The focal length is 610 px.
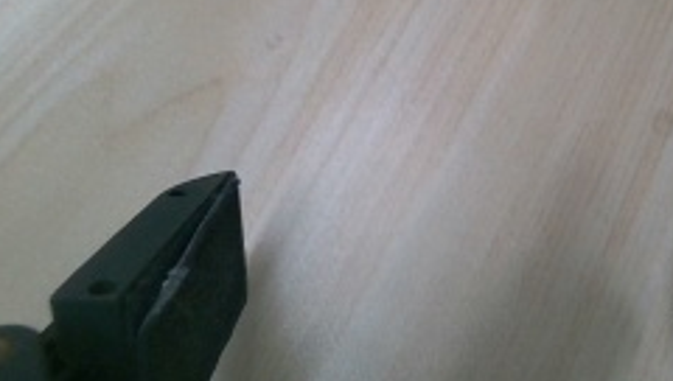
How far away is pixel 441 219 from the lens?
0.397 ft

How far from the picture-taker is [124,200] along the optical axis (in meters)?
0.127

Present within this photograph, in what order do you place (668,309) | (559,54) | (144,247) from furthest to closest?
(559,54) → (668,309) → (144,247)

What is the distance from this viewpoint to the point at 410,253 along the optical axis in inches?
4.68

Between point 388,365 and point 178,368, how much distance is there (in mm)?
47

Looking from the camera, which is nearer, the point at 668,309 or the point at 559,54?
the point at 668,309

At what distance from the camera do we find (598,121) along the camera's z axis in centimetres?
12.6

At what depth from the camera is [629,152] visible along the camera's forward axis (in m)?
0.123

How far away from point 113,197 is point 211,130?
0.023 meters

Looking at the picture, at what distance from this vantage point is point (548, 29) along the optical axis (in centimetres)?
13.5

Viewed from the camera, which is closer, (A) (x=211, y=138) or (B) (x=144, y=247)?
(B) (x=144, y=247)

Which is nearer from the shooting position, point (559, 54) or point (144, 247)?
point (144, 247)

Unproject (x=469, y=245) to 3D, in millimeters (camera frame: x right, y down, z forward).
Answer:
(26, 11, 119)

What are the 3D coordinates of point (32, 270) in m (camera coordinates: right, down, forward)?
(-0.057, 0.015, 0.123)

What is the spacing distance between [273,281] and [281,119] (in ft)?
0.113

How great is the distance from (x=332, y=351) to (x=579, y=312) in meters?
0.047

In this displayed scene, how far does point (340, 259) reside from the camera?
11.9 cm

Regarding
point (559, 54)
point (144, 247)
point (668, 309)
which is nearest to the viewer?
point (144, 247)

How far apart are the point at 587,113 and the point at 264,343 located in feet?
0.268

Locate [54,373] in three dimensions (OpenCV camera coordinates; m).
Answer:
(-0.029, 0.019, 0.069)

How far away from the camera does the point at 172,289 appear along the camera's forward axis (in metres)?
0.074

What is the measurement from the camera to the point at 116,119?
133 millimetres

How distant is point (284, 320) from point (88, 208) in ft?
0.149
